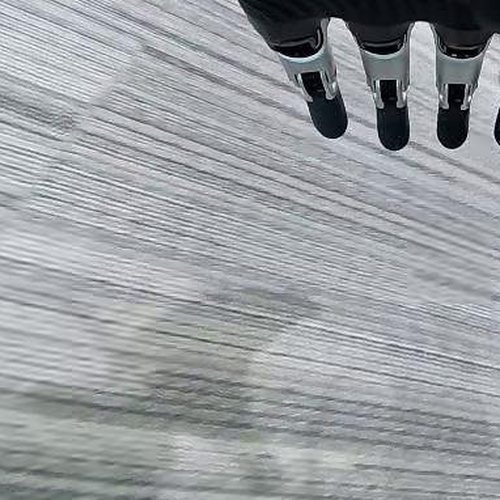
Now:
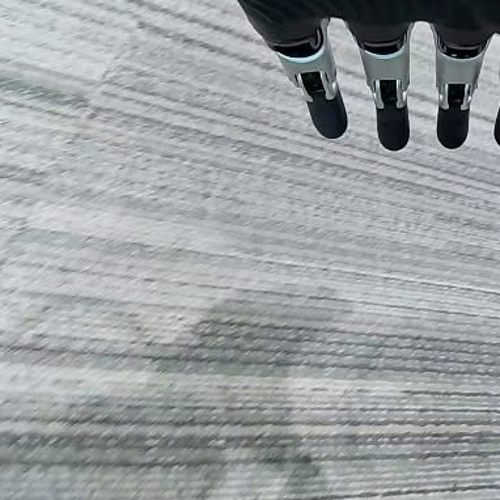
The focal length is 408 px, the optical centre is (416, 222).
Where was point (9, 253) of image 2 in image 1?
out of view
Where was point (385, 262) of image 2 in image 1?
[354, 317]
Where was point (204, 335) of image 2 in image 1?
[156, 385]
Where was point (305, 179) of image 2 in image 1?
[286, 224]
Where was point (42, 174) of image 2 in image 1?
[15, 198]
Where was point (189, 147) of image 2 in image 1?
[172, 181]
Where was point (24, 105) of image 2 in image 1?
[10, 123]
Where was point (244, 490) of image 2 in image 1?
out of view
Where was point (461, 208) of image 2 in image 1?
[438, 265]
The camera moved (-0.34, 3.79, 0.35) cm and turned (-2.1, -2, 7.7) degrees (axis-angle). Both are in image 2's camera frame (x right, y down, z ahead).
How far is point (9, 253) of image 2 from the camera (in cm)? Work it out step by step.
Match in image 1: out of view, so can't triangulate
Depth by eye ≈ 22.3 cm
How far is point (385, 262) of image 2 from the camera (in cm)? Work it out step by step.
Match in image 1: (354, 317)
Lens distortion: small
With the camera's turn undone = (354, 317) rotated by (2.1, 2, -7.7) degrees = (381, 307)
Shift in y = 307 - 262 = 45 px
Pixels from centre = 307 - 222 = 85 px
Depth = (focal length · move down - pixels from centre · move ahead) / shift = (408 · 3.79 - 85 · 0.35) / 45 = (1546.32 - 29.75) / 45 = 1516.57 / 45 = 33.7 cm
